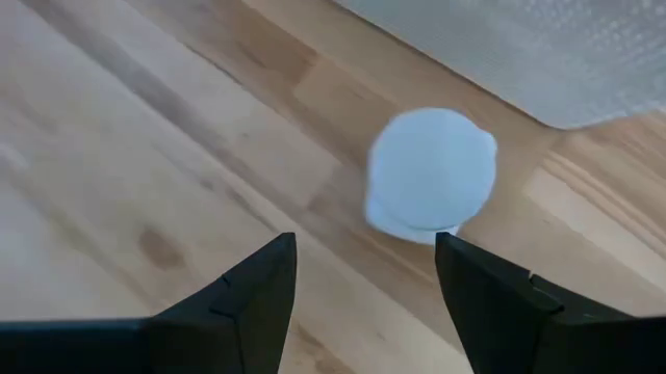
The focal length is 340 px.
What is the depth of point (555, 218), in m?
0.179
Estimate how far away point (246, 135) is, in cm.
20.7
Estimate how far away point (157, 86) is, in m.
0.218
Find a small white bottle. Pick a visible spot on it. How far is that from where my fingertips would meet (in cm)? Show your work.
Where the fingertips would meet: pixel (370, 247), depth ≈ 10.9 cm
Small white bottle: pixel (431, 162), depth ≈ 11.0 cm
Forward = object depth - fingertip depth = 11.0 - 10.9 = 0.1 cm
Right of the fingertips ≈ 2.0 cm
Down from the fingertips ≈ -2.8 cm
Distance = sqrt(forward^2 + right^2 + down^2) = sqrt(0.1^2 + 2.0^2 + (-2.8)^2) = 3.4 cm
